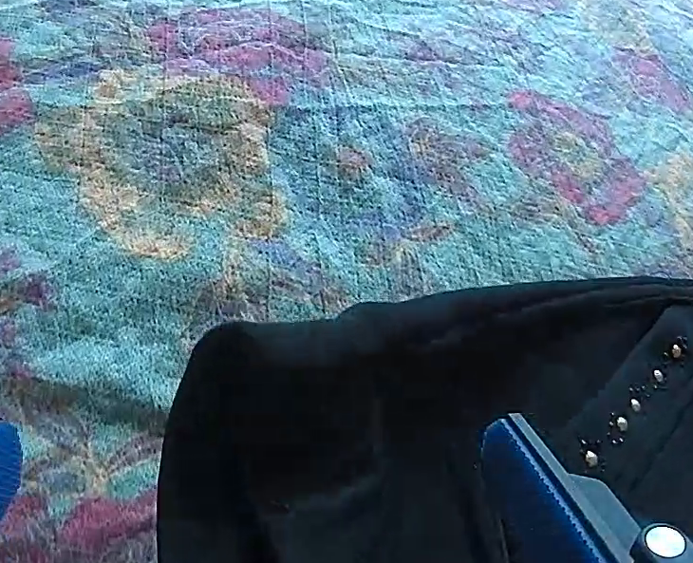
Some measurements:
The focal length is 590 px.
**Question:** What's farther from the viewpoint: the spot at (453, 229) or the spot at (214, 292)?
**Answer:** That's the spot at (453, 229).

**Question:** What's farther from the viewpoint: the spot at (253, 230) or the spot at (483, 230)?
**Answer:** That's the spot at (483, 230).

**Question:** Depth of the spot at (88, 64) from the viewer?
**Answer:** It's about 19.6 cm away.

